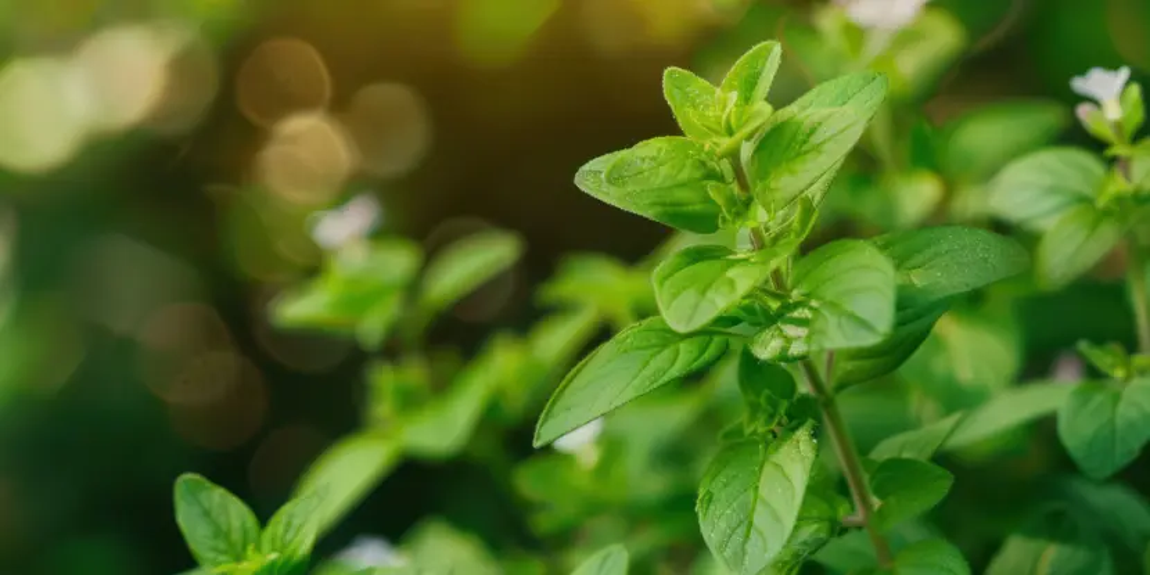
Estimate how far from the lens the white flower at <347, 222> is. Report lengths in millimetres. 364 mm
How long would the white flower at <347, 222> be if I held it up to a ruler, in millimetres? 14 mm
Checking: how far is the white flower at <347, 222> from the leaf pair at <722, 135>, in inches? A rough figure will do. 6 in
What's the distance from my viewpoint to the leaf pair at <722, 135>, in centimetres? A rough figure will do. 23 cm
